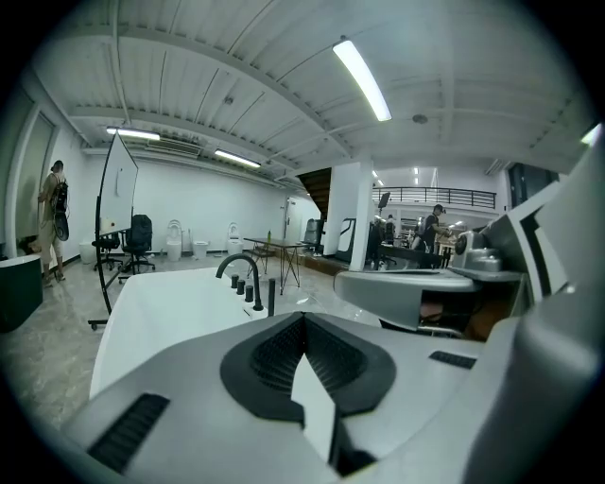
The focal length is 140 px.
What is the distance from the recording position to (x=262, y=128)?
240.5cm

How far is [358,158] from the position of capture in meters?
2.775

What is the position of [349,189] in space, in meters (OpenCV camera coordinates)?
(1.277, -1.399, 3.597)

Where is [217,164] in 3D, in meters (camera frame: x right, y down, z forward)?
(-2.549, -2.380, 3.701)

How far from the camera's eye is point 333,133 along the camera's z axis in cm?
230.8

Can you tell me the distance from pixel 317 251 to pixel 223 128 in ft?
13.109

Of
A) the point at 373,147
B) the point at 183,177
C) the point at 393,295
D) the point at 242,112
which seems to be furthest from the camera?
the point at 183,177

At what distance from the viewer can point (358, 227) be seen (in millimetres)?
2795

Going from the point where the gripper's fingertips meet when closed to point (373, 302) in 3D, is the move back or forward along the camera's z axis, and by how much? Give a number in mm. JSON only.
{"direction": "back", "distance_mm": 24}

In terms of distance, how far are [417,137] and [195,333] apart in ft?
12.595

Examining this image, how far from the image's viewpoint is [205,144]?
2.806 metres

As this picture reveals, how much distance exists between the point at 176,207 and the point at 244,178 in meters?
2.368

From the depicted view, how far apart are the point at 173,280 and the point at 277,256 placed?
12.728 feet

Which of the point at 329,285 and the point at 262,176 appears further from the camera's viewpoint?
the point at 262,176

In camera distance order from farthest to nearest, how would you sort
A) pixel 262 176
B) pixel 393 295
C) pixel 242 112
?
pixel 262 176 → pixel 242 112 → pixel 393 295

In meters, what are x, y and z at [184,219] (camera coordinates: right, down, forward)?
(-3.345, -0.632, 3.428)

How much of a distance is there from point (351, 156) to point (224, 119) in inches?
108.63

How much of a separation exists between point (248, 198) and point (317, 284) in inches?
150.05

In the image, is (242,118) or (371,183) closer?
(242,118)

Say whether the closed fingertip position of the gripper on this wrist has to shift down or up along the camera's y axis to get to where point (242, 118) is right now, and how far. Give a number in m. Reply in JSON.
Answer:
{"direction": "up", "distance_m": 2.362}

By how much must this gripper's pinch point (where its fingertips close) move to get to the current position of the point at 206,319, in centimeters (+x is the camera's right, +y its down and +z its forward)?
(-52.3, 36.8, 53.1)

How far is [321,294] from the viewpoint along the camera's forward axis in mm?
2301

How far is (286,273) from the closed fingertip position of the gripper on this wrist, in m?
3.032

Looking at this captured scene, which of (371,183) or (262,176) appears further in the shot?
(262,176)

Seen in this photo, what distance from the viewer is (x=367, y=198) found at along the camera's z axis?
2667mm

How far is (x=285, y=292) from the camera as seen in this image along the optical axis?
2260 mm

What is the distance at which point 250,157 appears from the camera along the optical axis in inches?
146.58
